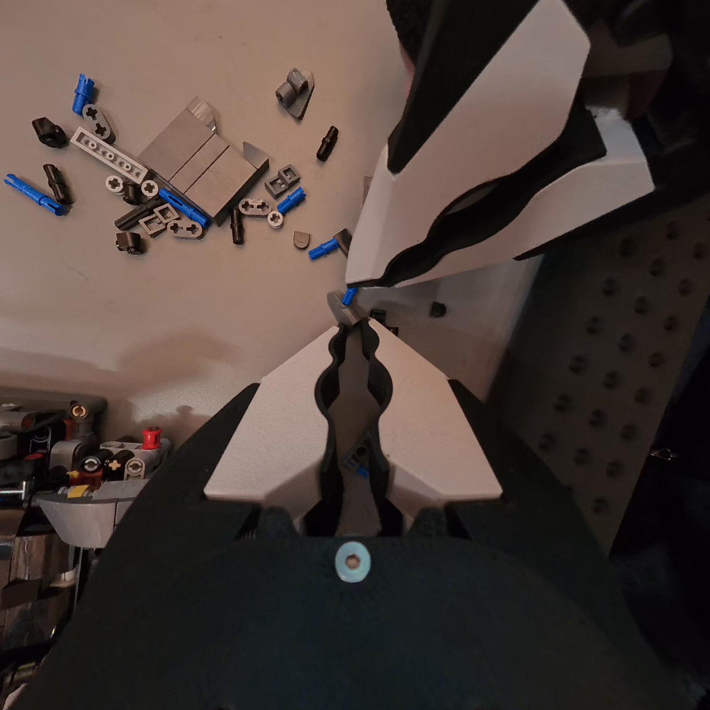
### Does the partly built model @ (77,465) lie farther from the camera than the spot at (543,490)? Reply YES or NO.
YES

### Identify the one closer to the camera: the spot at (631,19) or the short blue pin @ (349,296).
the spot at (631,19)

### which of the spot at (596,520) and the spot at (77,261) does the camera see from farther away
the spot at (596,520)

### Of the spot at (106,240) and the spot at (692,559), which one is farther from the camera?
the spot at (692,559)

